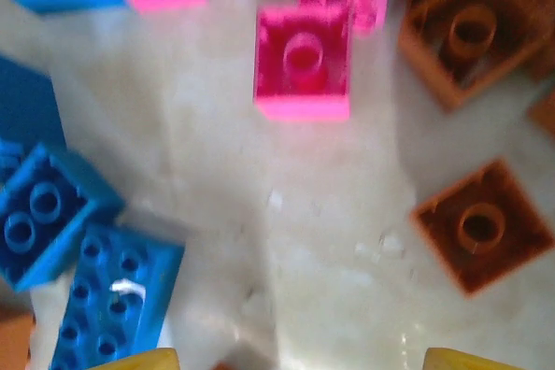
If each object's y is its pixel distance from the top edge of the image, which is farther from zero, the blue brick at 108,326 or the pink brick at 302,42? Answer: The blue brick.
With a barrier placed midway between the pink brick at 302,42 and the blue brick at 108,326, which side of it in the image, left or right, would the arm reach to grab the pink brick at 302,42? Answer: Right.
